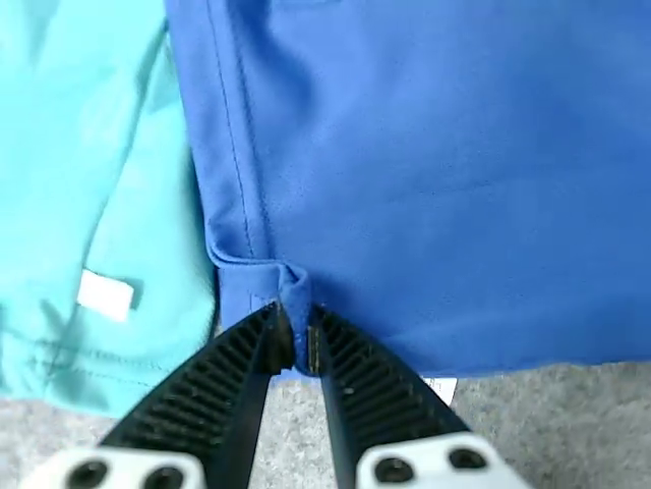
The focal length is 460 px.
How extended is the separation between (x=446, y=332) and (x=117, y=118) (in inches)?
5.21

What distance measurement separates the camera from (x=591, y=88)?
0.140 meters

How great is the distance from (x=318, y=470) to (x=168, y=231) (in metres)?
0.107

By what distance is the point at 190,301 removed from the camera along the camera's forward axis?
0.168 m

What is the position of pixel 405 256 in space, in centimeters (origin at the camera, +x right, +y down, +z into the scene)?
(2.9, 0.6, 14.7)

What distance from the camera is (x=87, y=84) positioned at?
0.538 ft

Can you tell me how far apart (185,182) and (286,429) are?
0.327 feet

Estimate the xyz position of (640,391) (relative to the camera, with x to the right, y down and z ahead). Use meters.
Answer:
(0.117, 0.055, 0.165)

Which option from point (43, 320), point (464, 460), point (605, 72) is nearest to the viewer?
point (464, 460)

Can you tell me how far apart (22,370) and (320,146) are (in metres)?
0.143

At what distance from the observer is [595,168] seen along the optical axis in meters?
0.141

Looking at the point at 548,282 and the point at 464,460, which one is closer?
the point at 464,460

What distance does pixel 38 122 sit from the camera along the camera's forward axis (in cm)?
16.8

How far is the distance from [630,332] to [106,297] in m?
0.176

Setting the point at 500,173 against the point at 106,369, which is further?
the point at 106,369

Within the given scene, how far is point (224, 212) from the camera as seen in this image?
5.90 inches

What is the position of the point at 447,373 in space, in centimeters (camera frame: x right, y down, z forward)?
(4.2, 4.2, 14.6)

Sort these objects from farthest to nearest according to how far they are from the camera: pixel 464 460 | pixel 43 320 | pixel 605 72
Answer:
pixel 43 320 > pixel 605 72 > pixel 464 460

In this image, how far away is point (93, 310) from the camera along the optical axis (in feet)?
0.572

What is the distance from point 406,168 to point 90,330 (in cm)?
13.1

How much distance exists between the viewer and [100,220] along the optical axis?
0.553 ft

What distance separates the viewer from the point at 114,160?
16.6cm
